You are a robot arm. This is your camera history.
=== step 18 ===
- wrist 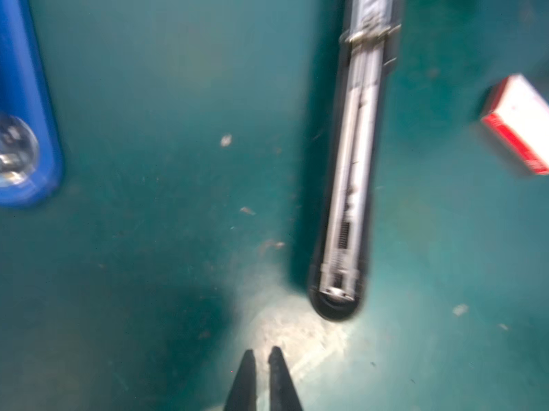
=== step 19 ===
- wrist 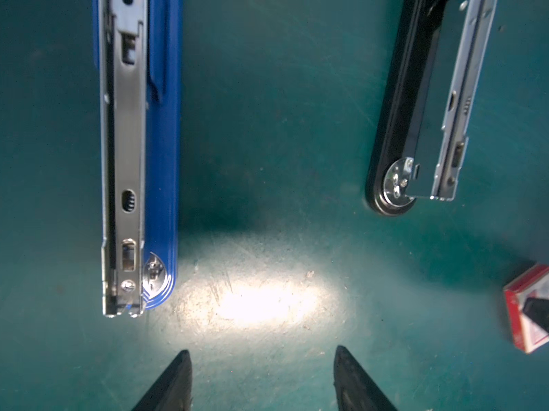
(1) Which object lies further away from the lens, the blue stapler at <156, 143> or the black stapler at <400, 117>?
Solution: the black stapler
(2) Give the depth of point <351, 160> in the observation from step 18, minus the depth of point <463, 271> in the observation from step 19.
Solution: -2.4 in
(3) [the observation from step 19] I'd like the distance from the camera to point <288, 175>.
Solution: 5.6 in
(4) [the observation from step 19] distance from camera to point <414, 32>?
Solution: 5.5 in
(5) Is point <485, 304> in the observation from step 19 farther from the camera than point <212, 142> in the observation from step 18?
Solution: yes
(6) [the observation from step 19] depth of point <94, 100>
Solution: 4.3 in
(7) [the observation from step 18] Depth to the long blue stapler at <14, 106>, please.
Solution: 3.8 in
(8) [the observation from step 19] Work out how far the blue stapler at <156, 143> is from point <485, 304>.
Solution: 11.1 in
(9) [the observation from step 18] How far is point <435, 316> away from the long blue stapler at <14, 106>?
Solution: 9.9 in
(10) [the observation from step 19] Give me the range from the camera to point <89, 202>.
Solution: 4.6 in
